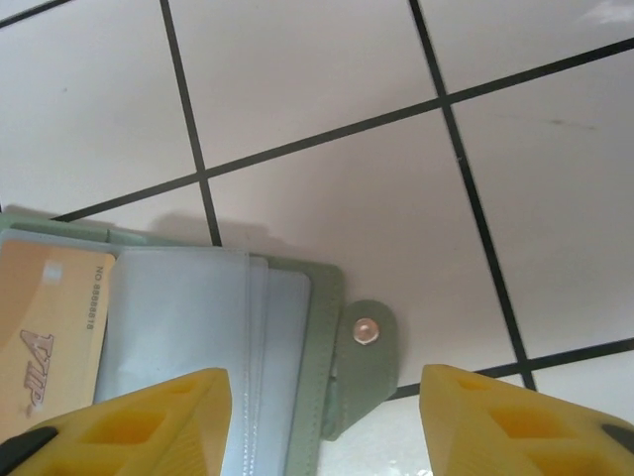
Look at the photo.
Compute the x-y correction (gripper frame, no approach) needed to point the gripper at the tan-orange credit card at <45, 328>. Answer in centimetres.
11.7 to the left, then 3.3 down

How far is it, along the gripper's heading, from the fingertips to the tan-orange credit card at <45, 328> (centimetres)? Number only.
6.1

